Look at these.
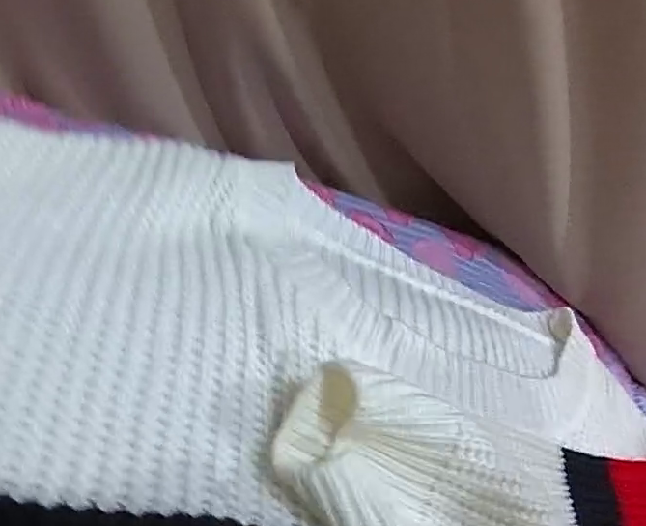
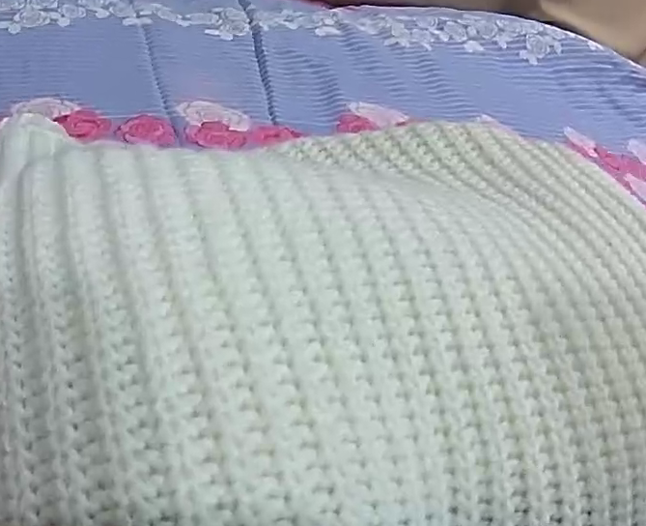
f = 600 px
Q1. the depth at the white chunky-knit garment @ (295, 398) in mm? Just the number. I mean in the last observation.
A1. 95

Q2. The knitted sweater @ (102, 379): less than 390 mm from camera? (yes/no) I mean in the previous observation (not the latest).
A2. yes

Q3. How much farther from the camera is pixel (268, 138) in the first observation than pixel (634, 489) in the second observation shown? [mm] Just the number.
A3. 218

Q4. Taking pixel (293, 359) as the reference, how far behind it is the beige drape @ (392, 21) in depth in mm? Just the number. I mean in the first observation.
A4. 63

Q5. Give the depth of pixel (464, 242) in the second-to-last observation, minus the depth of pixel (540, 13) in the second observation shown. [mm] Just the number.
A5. -194

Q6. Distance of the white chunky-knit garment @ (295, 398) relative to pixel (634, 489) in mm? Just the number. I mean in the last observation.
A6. 84

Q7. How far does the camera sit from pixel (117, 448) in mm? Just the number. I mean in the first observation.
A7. 153

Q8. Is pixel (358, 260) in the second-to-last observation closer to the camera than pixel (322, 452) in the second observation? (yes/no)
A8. no

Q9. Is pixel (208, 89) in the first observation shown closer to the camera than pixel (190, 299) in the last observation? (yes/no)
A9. no

